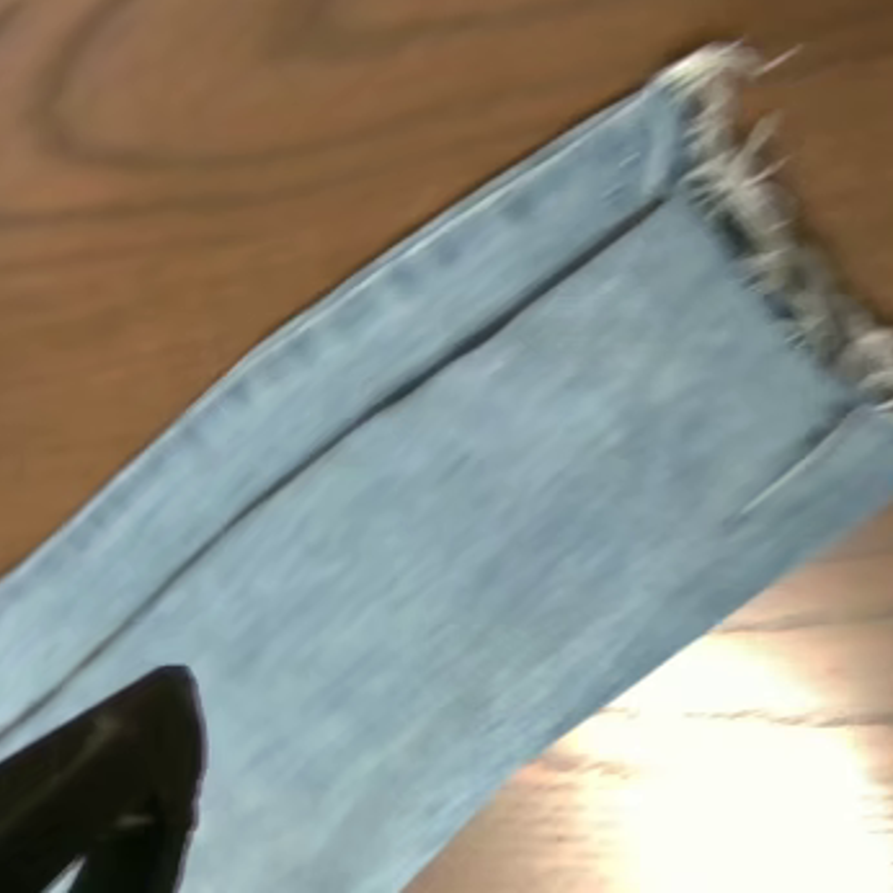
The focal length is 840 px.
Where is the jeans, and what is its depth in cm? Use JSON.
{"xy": [589, 411], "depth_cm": 24.4}
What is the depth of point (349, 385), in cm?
26.9
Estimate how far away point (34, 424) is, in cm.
31.5
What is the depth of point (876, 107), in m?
0.208
